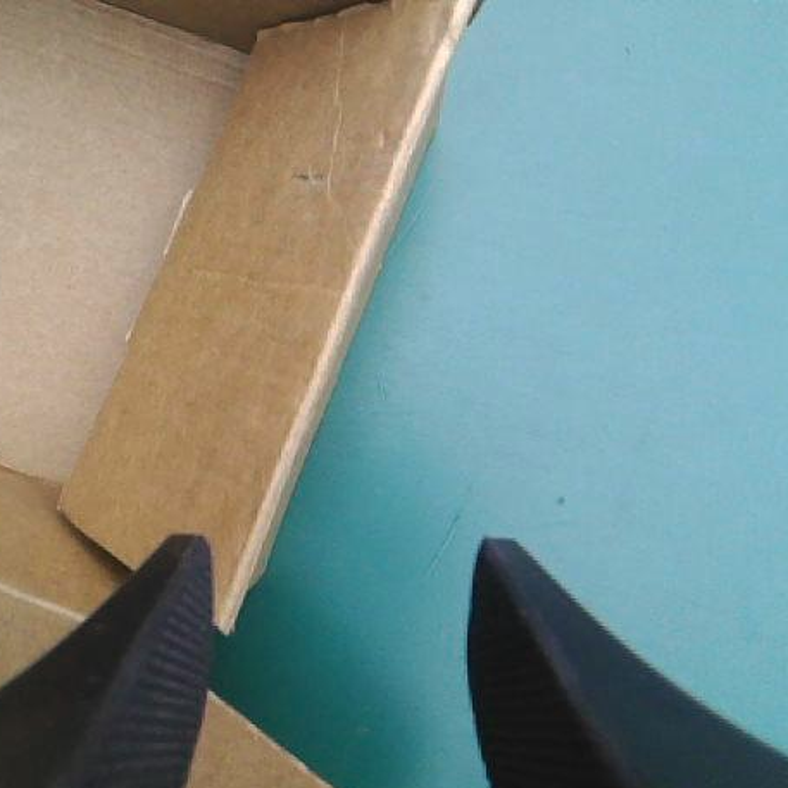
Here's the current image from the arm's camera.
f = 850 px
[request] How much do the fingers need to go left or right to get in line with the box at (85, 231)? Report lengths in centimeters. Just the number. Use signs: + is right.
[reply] -9.2
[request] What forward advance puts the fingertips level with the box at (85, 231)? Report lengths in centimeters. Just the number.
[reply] 20.7
